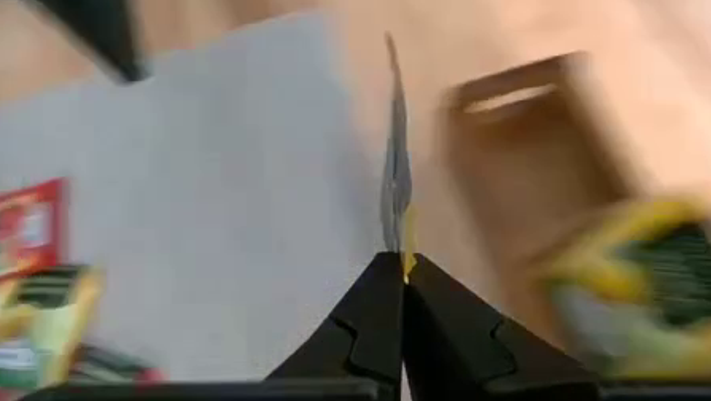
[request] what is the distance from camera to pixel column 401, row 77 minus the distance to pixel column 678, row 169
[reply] around 5cm
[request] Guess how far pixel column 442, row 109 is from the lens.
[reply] around 33cm
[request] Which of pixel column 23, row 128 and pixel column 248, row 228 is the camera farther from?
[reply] pixel column 23, row 128
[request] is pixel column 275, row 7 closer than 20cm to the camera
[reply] no
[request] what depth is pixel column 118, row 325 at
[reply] around 30cm
